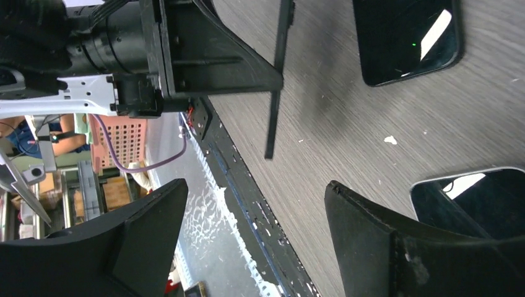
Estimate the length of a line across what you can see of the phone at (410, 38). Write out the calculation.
Physical size ~ 7.2 cm
Edge pixels: (358, 43), (460, 35)
Apparent size = sqrt((460 - 358)**2 + (43 - 35)**2) = 102 px
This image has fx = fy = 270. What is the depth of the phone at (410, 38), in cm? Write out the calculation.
Depth = focal length * physical size / apparent size = 270 * 7.2 / 102 = 19.1 cm
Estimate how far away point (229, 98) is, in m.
0.435
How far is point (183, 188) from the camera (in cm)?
14.2
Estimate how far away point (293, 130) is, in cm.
31.4
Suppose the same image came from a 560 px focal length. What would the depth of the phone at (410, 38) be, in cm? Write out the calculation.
Depth = focal length * physical size / apparent size = 560 * 7.2 / 102 = 39.5 cm
